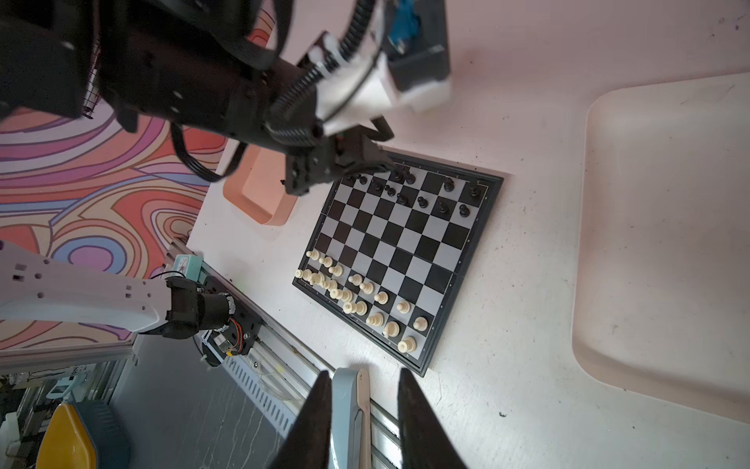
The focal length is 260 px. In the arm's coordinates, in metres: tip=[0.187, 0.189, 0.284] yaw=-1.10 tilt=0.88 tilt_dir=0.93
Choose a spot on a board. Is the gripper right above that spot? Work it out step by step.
Board: pixel (407, 245)
Spot straight below the gripper: (465, 337)
Error right in the picture ≈ -0.060 m
Error up in the picture ≈ 0.112 m
Picture right, in the arm's axes = (cos(yaw), sin(yaw)) = (cos(-1.10), sin(-1.10)) = (0.454, -0.891)
Picture up, in the arm's axes = (-sin(yaw), cos(yaw)) = (0.891, 0.454)
Move = error right * picture right + error up * picture up = -0.060 * (0.454, -0.891) + 0.112 * (0.891, 0.454) = (0.073, 0.104) m
Target = tip + move = (0.187, 0.189) + (0.073, 0.104) = (0.260, 0.293) m
Distance to move = sqrt(0.073^2 + 0.104^2) = 0.127 m
Lined up (within 0.02 m)? 0.127 >= 0.02, so no
